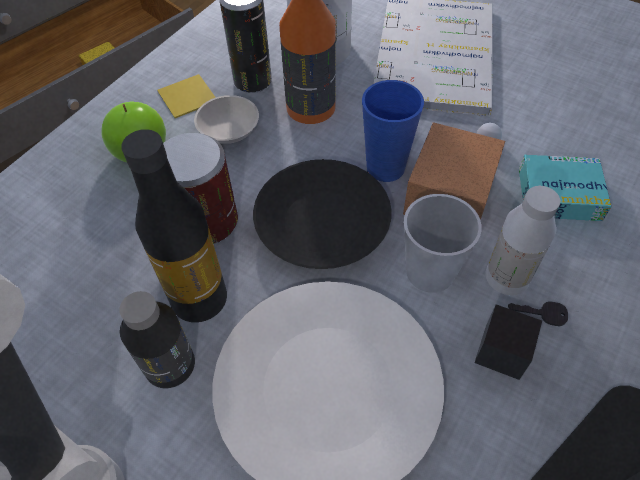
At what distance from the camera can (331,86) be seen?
748 millimetres

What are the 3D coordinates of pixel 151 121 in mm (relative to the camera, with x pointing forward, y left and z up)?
(705, 199, 140)

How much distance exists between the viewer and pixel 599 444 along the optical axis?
529 mm

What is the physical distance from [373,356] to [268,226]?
0.188 metres

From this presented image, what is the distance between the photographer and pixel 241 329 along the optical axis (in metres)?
0.593

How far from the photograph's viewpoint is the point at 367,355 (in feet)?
1.930

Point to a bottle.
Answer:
(155, 340)

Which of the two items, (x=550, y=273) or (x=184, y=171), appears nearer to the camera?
(x=184, y=171)

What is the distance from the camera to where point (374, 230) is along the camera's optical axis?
66.2cm

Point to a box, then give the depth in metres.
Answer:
[570, 184], 0.678 metres

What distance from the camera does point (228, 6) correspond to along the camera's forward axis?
0.710 m

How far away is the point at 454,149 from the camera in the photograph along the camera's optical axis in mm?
669

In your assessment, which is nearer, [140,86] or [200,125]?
[200,125]

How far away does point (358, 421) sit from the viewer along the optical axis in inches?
21.69

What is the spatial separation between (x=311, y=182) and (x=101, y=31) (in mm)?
1357

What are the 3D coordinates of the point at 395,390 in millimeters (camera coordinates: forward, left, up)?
(566, -72, -143)

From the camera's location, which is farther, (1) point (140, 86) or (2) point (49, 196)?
(1) point (140, 86)

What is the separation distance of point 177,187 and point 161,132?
0.258 m

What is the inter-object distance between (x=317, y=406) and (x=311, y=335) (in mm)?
73
